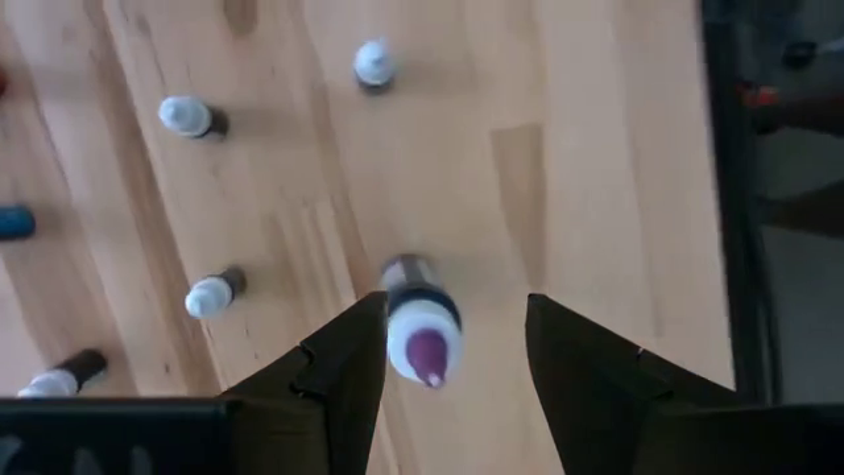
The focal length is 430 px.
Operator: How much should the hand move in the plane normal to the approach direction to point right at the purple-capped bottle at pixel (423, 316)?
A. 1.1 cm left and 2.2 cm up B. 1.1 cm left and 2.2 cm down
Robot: B. 1.1 cm left and 2.2 cm down
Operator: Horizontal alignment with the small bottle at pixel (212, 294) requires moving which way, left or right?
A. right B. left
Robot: B. left
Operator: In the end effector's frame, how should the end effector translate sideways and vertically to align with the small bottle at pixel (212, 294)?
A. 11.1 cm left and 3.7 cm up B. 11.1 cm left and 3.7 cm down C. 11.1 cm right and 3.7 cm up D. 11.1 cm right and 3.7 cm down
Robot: B. 11.1 cm left and 3.7 cm down
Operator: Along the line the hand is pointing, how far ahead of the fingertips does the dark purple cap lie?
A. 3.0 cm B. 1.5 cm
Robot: A. 3.0 cm
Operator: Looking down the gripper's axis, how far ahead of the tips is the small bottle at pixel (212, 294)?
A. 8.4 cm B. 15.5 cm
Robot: A. 8.4 cm
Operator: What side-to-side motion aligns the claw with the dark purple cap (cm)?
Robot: 1.0 cm left
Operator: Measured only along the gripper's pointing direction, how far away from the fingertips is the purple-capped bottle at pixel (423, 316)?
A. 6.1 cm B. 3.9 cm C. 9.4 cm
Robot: B. 3.9 cm
